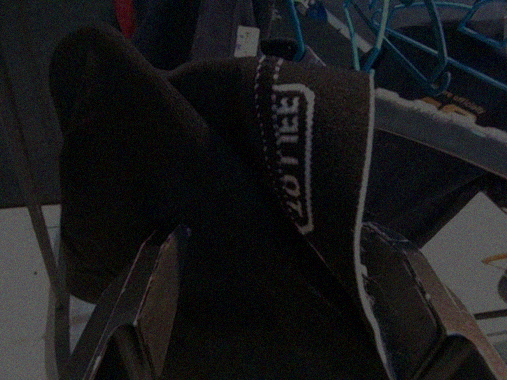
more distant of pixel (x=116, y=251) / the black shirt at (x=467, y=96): black shirt at (x=467, y=96)
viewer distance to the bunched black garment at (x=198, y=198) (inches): 3.9
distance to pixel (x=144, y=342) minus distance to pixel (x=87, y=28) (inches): -1.0
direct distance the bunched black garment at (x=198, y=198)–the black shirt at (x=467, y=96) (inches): 26.6
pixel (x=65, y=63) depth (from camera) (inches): 3.8
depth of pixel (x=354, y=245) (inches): 2.8
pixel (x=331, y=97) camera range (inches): 2.8
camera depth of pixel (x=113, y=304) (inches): 2.7
